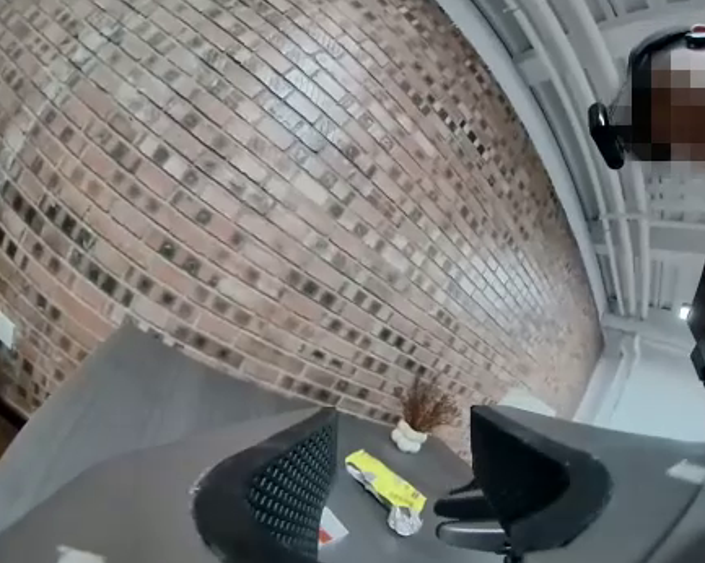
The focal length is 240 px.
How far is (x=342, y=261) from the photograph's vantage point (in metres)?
0.794

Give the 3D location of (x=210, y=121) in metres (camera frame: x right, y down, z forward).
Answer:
(-0.410, -0.437, 0.590)

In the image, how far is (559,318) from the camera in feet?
4.725

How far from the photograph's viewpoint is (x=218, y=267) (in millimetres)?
671

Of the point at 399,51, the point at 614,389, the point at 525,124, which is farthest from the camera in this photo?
the point at 614,389

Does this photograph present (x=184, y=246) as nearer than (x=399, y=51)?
Yes

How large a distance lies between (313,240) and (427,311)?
52.5 centimetres

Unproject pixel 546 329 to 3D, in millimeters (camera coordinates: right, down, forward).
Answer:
(1338, 349, 1375)

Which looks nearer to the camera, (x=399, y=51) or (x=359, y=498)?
(x=359, y=498)

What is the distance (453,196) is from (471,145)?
10.40 inches

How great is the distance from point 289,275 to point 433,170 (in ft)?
2.144

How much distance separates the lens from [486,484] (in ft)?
0.269

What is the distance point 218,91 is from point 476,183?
1003 millimetres

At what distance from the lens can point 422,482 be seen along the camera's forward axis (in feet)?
1.813

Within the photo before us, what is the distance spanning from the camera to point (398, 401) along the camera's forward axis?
3.181 feet

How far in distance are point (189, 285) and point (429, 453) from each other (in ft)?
3.133

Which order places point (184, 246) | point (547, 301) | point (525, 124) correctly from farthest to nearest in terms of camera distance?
point (547, 301)
point (525, 124)
point (184, 246)

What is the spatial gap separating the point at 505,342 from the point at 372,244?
991 mm

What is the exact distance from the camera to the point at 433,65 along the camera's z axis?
0.775 metres

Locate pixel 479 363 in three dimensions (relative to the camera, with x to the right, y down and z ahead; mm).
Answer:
(646, 436, 1130)

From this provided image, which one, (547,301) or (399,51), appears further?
(547,301)

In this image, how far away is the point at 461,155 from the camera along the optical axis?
891mm

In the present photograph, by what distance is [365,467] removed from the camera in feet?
1.611
